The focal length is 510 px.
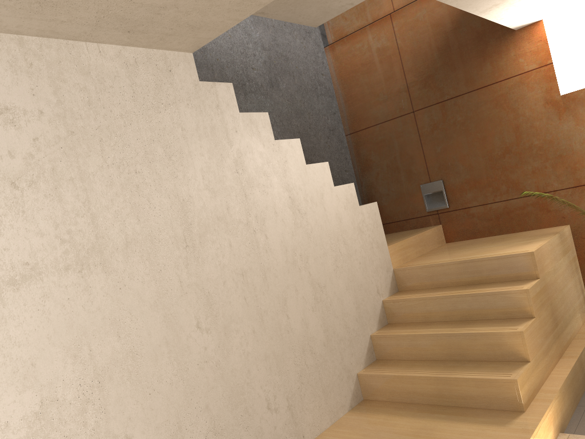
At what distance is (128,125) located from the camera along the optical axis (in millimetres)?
2434

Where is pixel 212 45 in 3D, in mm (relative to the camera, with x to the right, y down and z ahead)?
(-641, -1390, 4048)

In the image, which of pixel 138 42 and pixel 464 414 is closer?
pixel 138 42

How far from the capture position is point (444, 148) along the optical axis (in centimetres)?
457

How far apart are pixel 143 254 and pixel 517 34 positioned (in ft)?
11.2

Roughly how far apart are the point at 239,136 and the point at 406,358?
1.84 meters

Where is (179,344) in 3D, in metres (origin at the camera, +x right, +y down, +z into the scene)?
(-0.54, 0.60, 2.43)

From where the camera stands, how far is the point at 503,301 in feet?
10.5

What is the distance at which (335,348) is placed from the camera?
3.28 metres

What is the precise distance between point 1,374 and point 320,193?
7.08 feet

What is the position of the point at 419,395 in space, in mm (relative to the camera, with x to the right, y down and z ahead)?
(777, 1079, 3113)

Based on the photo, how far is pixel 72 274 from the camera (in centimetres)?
212

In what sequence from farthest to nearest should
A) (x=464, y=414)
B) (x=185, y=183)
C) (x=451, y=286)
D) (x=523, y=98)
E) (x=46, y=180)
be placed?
(x=523, y=98)
(x=451, y=286)
(x=464, y=414)
(x=185, y=183)
(x=46, y=180)

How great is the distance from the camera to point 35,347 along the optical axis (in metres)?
1.96

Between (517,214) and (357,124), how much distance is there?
1757mm

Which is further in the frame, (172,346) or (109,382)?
(172,346)

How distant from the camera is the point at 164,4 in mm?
2171

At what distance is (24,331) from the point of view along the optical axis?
6.38 feet

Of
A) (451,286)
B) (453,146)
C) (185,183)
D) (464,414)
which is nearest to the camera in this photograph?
(185,183)

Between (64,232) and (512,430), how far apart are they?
2.34 metres

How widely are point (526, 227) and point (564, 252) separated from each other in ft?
1.64

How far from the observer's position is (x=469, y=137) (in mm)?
4403

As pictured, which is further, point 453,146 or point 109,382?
point 453,146
